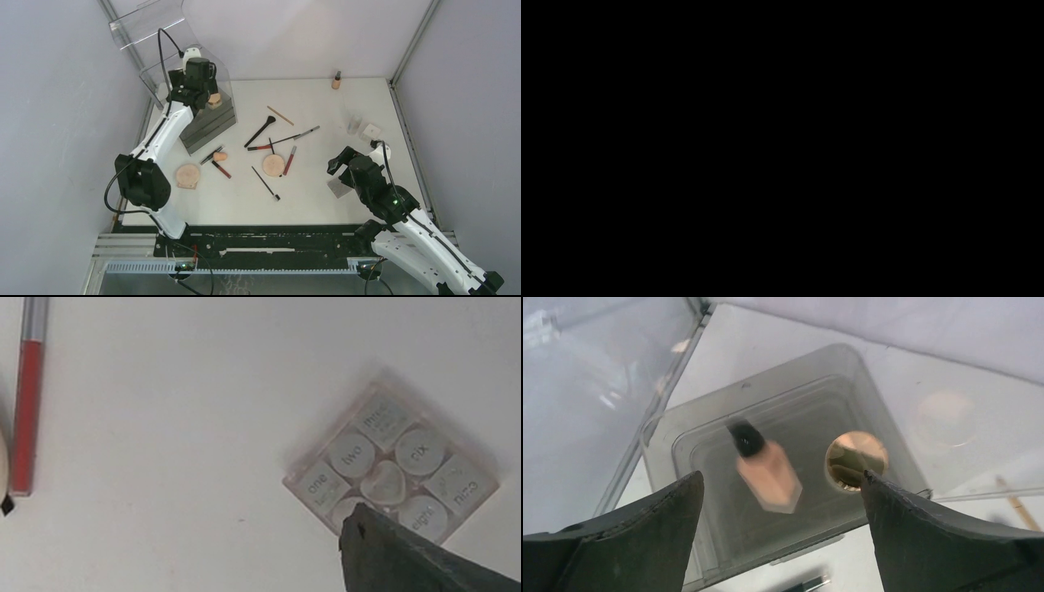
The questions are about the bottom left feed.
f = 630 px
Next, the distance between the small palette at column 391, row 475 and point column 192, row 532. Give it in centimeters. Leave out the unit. 10.7
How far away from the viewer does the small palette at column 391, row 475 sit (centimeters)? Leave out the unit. 28.8
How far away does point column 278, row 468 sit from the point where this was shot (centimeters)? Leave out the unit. 31.6
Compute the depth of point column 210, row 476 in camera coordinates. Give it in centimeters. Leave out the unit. 32.7
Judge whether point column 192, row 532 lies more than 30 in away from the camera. no
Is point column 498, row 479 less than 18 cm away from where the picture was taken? no
